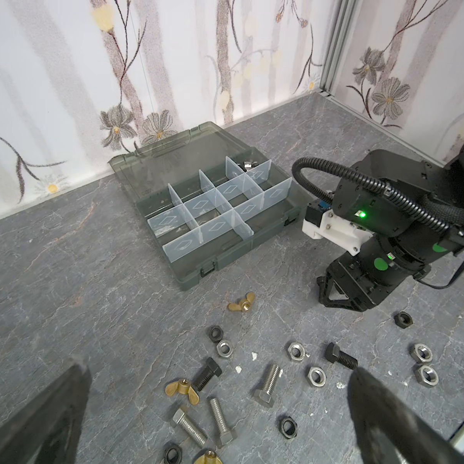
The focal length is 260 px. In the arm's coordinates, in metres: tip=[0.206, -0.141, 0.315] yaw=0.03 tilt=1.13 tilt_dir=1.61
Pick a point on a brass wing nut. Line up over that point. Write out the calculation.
Brass wing nut: pixel (181, 387)
Where the gripper would land: (219, 425)
Error right in the picture ~ -0.051 m
Error up in the picture ~ 0.041 m
Picture right, in the arm's axes = (cos(yaw), sin(yaw)) = (cos(0.03), sin(0.03)) = (1.000, 0.030)
Picture up, in the arm's axes = (-sin(yaw), cos(yaw)) = (-0.030, 1.000)
Move = error right * picture right + error up * picture up = -0.051 * (1.000, 0.030) + 0.041 * (-0.030, 1.000) = (-0.052, 0.039) m
Goal = tip + move = (0.206, -0.141) + (-0.052, 0.039) = (0.154, -0.102) m
Length of the move = sqrt((-0.052)**2 + 0.039**2) = 0.065 m
Lined up already (within 0.02 m)? 0.065 >= 0.02, so no
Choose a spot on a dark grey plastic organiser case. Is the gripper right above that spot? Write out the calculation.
Dark grey plastic organiser case: pixel (194, 224)
Where the gripper would land: (219, 425)
Error right in the picture ~ -0.040 m
Error up in the picture ~ 0.284 m
Picture right, in the arm's axes = (cos(yaw), sin(yaw)) = (cos(0.03), sin(0.03)) = (1.000, 0.030)
Picture up, in the arm's axes = (-sin(yaw), cos(yaw)) = (-0.030, 1.000)
Move = error right * picture right + error up * picture up = -0.040 * (1.000, 0.030) + 0.284 * (-0.030, 1.000) = (-0.049, 0.283) m
Goal = tip + move = (0.206, -0.141) + (-0.049, 0.283) = (0.157, 0.142) m
Length of the move = sqrt((-0.049)**2 + 0.283**2) = 0.287 m
Lined up (within 0.02 m)? 0.287 >= 0.02, so no
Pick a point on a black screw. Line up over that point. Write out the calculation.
Black screw: pixel (212, 369)
Where the gripper would land: (219, 425)
Error right in the picture ~ -0.008 m
Error up in the picture ~ 0.059 m
Picture right, in the arm's axes = (cos(yaw), sin(yaw)) = (cos(0.03), sin(0.03)) = (1.000, 0.030)
Picture up, in the arm's axes = (-sin(yaw), cos(yaw)) = (-0.030, 1.000)
Move = error right * picture right + error up * picture up = -0.008 * (1.000, 0.030) + 0.059 * (-0.030, 1.000) = (-0.010, 0.059) m
Goal = tip + move = (0.206, -0.141) + (-0.010, 0.059) = (0.196, -0.082) m
Length of the move = sqrt((-0.010)**2 + 0.059**2) = 0.060 m
Lined up already (within 0.02 m)? 0.060 >= 0.02, so no
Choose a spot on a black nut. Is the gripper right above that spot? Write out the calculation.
Black nut: pixel (403, 319)
Where the gripper would land: (219, 425)
Error right in the picture ~ 0.298 m
Error up in the picture ~ 0.127 m
Picture right, in the arm's axes = (cos(yaw), sin(yaw)) = (cos(0.03), sin(0.03)) = (1.000, 0.030)
Picture up, in the arm's axes = (-sin(yaw), cos(yaw)) = (-0.030, 1.000)
Move = error right * picture right + error up * picture up = 0.298 * (1.000, 0.030) + 0.127 * (-0.030, 1.000) = (0.294, 0.136) m
Goal = tip + move = (0.206, -0.141) + (0.294, 0.136) = (0.500, -0.005) m
Length of the move = sqrt(0.294**2 + 0.136**2) = 0.324 m
Lined up (within 0.02 m)? 0.324 >= 0.02, so no
